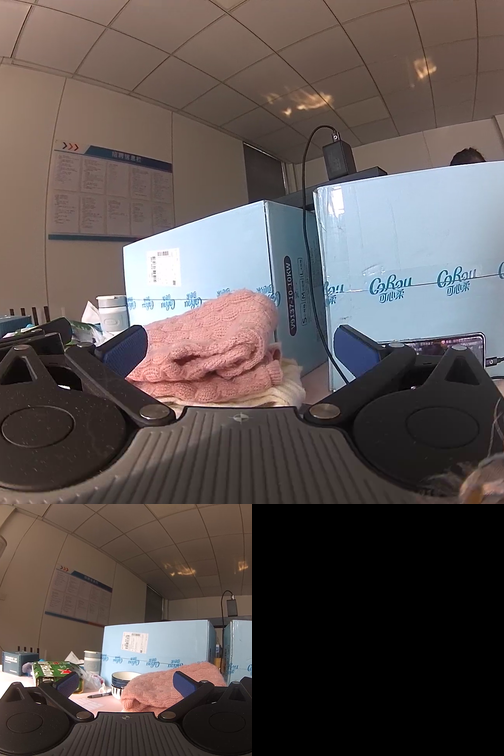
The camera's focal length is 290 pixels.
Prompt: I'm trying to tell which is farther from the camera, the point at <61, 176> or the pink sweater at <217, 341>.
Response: The point at <61, 176>

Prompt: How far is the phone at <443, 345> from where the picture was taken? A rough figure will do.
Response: 0.3 m

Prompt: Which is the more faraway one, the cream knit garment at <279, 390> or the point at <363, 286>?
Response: The point at <363, 286>

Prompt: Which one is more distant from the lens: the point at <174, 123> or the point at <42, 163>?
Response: The point at <174, 123>

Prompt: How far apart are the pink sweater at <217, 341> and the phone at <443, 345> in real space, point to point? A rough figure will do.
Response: 0.3 m

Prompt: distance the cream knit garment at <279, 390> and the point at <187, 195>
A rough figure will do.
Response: 2.7 m

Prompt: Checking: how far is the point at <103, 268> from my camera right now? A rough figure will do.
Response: 2.0 m

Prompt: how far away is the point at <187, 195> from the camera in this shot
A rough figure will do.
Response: 2.7 m

